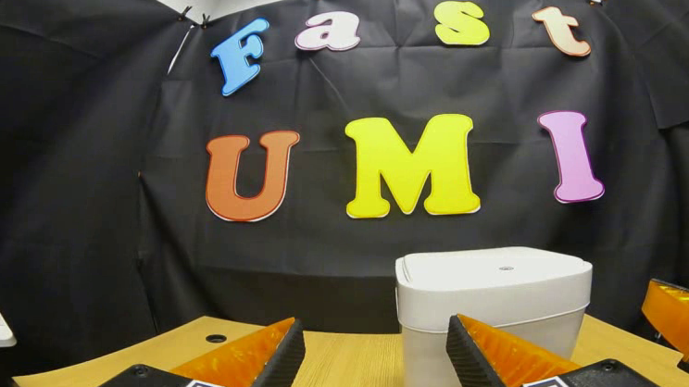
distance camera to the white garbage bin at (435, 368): 194 mm.
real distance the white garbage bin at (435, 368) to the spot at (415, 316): 61 mm.
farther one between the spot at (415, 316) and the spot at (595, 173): The spot at (595, 173).
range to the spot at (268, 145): 773 mm.
